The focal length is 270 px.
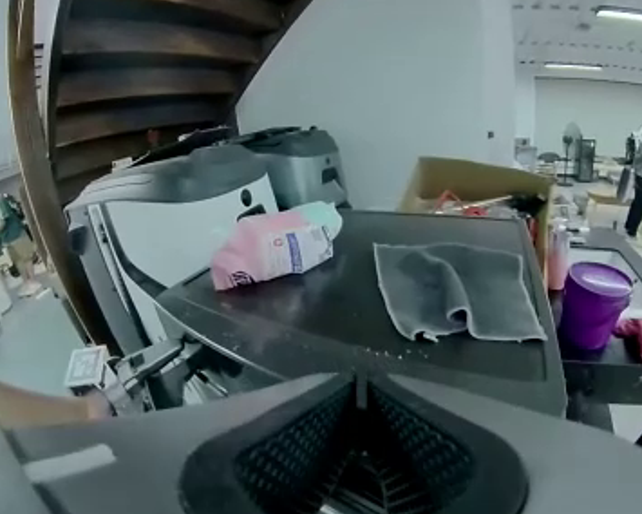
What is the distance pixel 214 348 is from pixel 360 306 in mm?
198

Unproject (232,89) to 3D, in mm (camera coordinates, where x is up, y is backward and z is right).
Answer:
(1128, -1667, -632)

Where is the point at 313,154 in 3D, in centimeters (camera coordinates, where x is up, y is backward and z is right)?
(48.8, -125.9, -4.1)

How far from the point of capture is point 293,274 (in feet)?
1.537

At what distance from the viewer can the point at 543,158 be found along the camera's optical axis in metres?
4.134

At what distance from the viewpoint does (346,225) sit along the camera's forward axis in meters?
0.647

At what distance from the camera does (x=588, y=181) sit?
3.773 m

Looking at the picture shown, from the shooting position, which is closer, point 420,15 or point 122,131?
point 420,15

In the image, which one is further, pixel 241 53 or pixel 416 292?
pixel 241 53

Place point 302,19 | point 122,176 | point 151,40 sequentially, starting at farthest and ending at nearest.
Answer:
point 302,19 > point 151,40 > point 122,176

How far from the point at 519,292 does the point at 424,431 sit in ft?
1.048

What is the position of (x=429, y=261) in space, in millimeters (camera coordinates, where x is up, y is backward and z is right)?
(-7, -377, 158)

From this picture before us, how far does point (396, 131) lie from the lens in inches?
53.28

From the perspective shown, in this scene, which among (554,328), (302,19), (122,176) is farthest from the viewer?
(302,19)

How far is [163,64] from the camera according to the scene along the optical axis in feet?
3.979

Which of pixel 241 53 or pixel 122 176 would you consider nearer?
pixel 122 176

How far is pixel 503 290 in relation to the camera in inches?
12.08

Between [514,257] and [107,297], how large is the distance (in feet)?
3.657

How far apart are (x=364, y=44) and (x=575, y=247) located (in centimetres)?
144.2

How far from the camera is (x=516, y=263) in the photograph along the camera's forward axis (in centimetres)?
33.2

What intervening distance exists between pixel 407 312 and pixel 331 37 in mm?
1608

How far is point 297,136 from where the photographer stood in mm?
1243

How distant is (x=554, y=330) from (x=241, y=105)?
6.882 ft
